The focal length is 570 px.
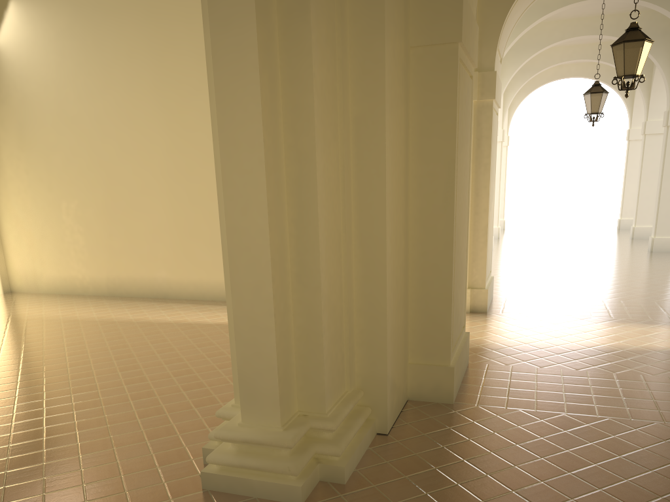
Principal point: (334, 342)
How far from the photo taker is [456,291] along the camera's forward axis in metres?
6.27

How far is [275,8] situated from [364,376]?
3.09 meters

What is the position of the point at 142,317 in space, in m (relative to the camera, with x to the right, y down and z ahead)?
(-3.62, -0.46, 10.75)

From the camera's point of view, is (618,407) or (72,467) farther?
(618,407)

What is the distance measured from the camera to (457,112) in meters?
5.53

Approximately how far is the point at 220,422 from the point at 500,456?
2.79m

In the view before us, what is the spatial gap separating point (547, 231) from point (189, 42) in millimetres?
18107

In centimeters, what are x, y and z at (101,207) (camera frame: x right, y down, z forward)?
(-506, -293, 1242)

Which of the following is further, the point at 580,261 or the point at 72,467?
the point at 580,261

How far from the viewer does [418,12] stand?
5314 mm

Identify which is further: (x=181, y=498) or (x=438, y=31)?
(x=438, y=31)

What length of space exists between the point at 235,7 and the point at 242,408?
9.44 feet

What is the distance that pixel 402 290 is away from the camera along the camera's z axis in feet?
18.9

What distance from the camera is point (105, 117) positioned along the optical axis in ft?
38.7

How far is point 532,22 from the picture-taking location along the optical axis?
13.4 m

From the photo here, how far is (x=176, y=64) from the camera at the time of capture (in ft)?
36.1

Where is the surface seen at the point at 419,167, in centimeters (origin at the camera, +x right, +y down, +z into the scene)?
(84, -175, 571)

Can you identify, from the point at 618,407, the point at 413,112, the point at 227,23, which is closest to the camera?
the point at 227,23

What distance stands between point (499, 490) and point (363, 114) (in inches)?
128

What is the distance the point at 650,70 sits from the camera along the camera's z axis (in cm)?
1924

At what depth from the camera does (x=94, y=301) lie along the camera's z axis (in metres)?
12.4

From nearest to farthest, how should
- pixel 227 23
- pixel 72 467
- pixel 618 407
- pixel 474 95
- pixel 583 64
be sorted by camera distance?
pixel 227 23 → pixel 72 467 → pixel 618 407 → pixel 474 95 → pixel 583 64

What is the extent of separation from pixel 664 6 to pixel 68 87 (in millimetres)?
12910
